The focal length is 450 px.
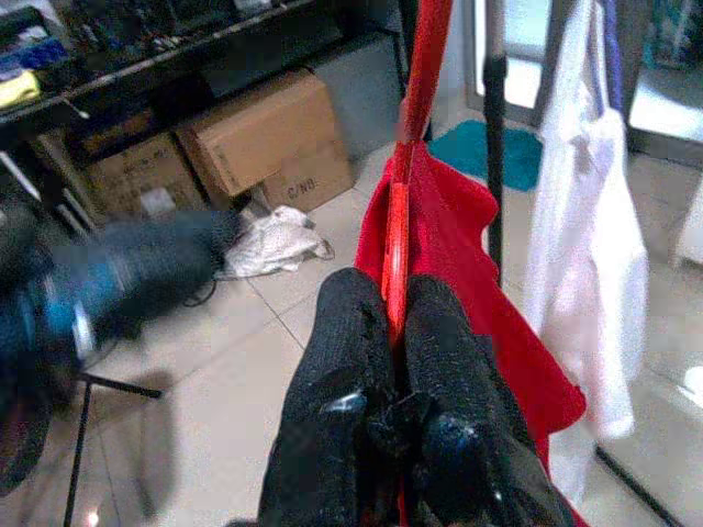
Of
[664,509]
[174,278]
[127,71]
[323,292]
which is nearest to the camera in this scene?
[323,292]

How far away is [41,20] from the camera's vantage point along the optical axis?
4.162 feet

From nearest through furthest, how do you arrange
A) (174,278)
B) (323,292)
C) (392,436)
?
(392,436), (323,292), (174,278)

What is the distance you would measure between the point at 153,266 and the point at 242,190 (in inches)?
50.27

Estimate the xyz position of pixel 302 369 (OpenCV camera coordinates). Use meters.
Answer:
(-0.007, 0.017, 0.067)

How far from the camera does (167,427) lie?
3.483ft

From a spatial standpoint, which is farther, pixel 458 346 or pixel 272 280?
pixel 272 280

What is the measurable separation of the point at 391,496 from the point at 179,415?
3.768ft

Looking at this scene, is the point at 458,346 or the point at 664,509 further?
the point at 664,509

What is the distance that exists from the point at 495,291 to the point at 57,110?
1146 mm

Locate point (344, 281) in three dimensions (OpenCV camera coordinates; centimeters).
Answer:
(-0.1, 0.4, 8.2)

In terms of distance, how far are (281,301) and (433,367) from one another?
119.5 centimetres

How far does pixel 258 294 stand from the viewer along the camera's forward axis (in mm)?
1279

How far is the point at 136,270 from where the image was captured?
14.8 cm

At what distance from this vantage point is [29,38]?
1228 mm

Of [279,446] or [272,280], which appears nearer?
[279,446]

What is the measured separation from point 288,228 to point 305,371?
129.2 centimetres

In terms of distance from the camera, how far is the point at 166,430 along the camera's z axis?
3.464ft

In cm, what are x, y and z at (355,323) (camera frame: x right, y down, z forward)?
(0.1, 1.0, 7.0)

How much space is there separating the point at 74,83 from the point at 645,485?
1.445m

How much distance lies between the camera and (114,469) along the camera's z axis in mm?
1032

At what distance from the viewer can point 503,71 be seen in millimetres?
495

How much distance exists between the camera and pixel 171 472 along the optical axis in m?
0.980
